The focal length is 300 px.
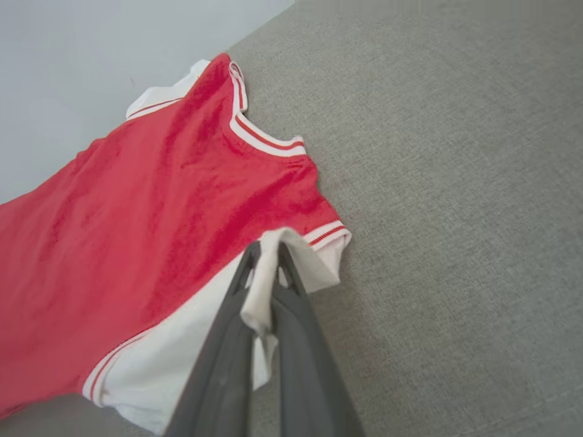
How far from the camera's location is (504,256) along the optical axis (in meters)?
0.141

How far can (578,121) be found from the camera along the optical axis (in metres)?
0.149

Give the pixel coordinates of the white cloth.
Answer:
(266,266)

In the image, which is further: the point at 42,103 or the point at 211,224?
the point at 42,103

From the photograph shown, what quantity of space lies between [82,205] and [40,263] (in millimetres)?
71

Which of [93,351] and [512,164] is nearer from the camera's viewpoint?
[512,164]

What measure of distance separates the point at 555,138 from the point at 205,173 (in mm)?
216

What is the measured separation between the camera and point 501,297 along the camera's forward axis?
13.6 centimetres

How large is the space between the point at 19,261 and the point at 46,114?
421mm

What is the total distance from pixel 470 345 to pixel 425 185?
3.33 inches

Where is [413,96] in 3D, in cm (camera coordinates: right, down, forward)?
(8.0, -8.0, 20.5)

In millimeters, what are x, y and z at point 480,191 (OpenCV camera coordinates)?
(96, -14, 156)

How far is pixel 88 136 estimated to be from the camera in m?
0.623

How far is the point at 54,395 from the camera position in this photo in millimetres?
193

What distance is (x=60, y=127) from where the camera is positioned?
597 mm

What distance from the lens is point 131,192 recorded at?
0.271 metres

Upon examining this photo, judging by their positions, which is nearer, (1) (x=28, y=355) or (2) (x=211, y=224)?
(2) (x=211, y=224)

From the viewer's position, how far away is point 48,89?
0.548 m
